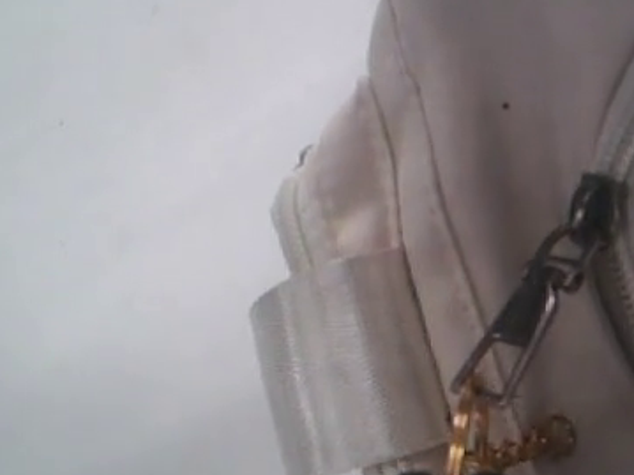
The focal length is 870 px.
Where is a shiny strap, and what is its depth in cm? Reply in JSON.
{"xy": [355, 396], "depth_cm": 16.4}
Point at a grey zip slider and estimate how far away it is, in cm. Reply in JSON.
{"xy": [596, 196], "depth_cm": 17.2}
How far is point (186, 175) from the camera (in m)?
0.34
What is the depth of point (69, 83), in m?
0.35
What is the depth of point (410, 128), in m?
0.17
